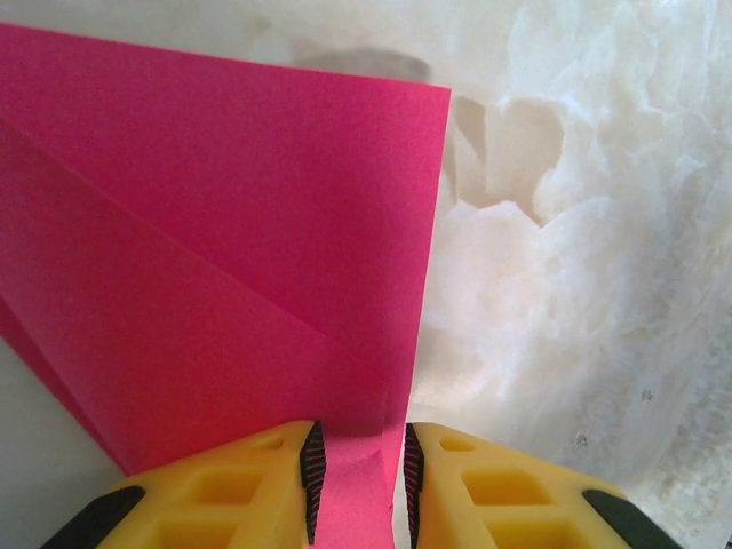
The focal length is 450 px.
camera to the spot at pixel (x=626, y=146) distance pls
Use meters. 0.131 m
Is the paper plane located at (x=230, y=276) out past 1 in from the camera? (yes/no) yes
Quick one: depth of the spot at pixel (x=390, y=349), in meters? 0.096 m
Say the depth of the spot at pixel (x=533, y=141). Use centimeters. 10.6 cm
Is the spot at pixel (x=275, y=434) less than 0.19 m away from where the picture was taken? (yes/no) yes
